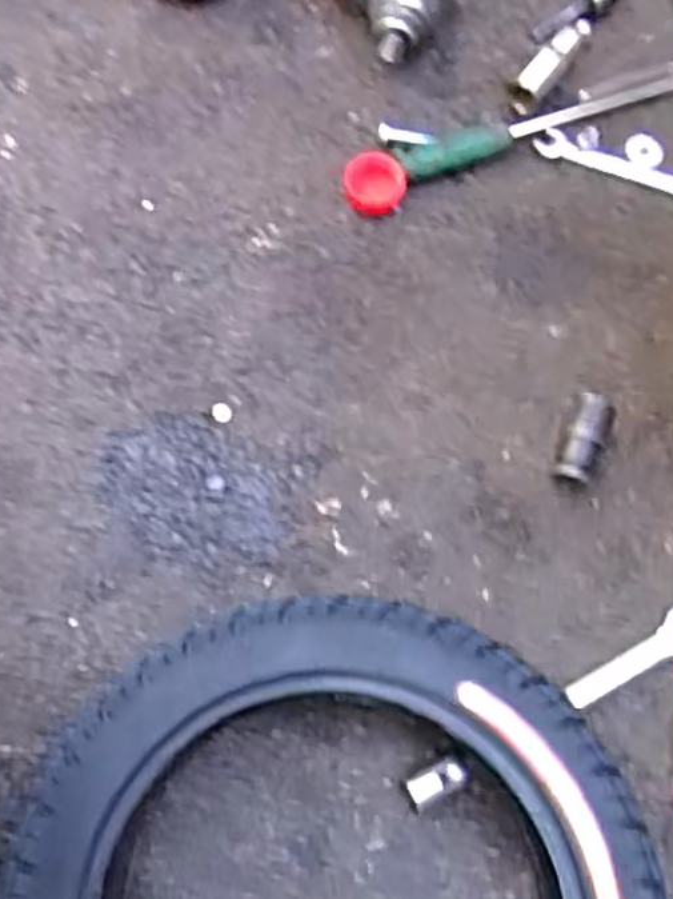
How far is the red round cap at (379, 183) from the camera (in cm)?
70.2
